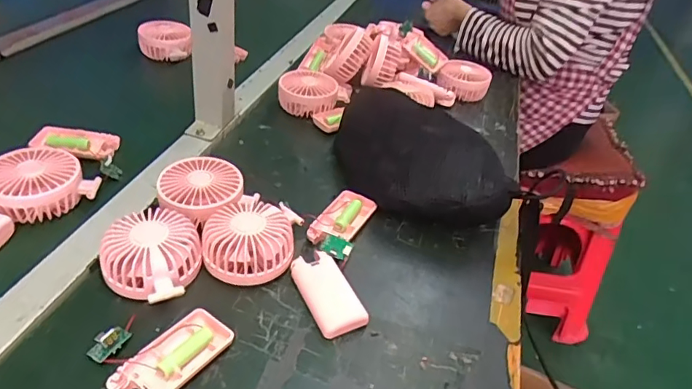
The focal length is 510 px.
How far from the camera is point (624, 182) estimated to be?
1103 millimetres

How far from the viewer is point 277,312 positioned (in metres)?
0.462

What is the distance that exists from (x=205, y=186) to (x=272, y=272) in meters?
0.122

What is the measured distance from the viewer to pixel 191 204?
20.21 inches

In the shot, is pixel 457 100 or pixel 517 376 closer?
pixel 517 376

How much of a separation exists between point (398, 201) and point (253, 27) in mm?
1043

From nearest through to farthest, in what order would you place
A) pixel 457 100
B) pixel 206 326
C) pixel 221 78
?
pixel 206 326 < pixel 221 78 < pixel 457 100

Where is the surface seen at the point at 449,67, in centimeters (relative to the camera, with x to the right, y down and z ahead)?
(17.1, -21.0, 84.0)

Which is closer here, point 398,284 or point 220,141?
point 398,284

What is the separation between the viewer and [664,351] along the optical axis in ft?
4.488

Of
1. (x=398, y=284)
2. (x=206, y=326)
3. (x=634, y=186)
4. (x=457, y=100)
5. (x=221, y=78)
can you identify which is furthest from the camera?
(x=634, y=186)

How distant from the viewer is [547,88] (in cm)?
101.9

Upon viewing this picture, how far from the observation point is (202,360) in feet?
1.338

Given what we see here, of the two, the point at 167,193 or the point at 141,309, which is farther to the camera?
the point at 167,193

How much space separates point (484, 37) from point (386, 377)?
2.635ft

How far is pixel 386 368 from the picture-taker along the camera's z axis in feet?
1.409

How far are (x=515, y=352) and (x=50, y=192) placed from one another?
46.9 centimetres

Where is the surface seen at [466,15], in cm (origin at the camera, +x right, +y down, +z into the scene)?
(24.8, -36.8, 104.4)

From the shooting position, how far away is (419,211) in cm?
56.5

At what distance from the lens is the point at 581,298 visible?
1290mm

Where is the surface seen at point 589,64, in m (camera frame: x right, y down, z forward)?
(0.475, -0.253, 0.989)

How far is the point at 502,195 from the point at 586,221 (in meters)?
0.730

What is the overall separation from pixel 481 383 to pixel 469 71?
1.822 ft
